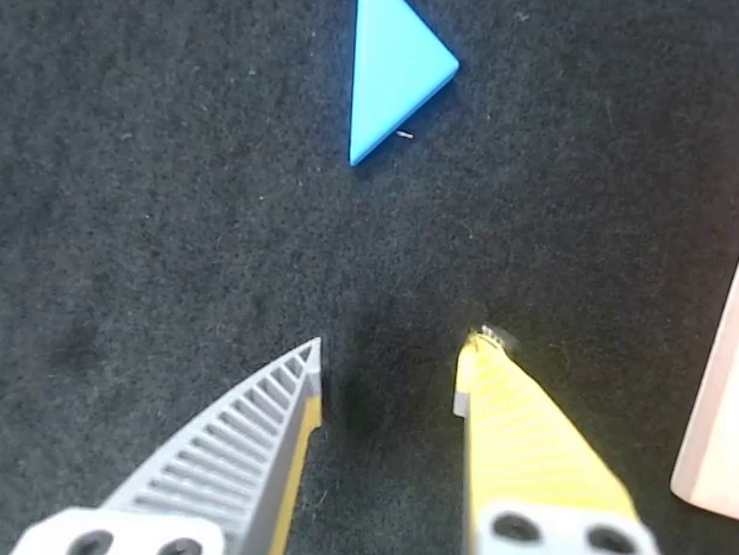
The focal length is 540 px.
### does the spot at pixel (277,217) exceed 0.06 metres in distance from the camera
Yes

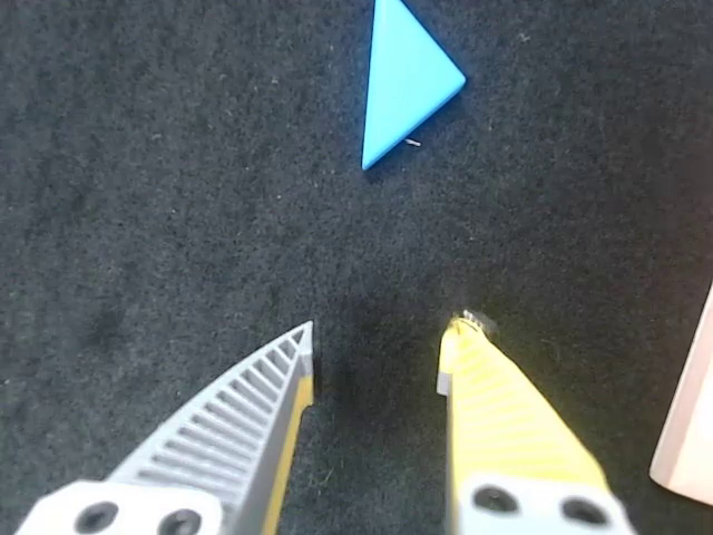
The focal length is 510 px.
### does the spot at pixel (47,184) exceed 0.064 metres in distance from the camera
Yes

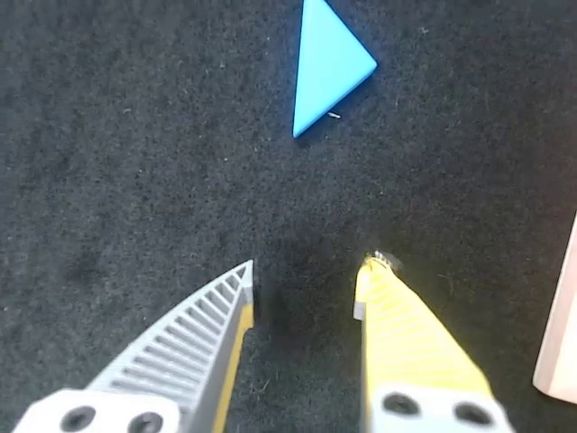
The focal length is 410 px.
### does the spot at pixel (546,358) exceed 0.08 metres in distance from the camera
Yes

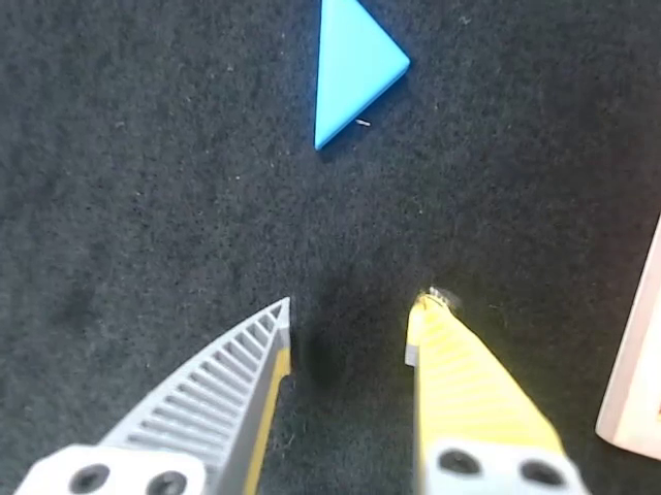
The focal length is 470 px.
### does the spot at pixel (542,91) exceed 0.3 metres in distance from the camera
No

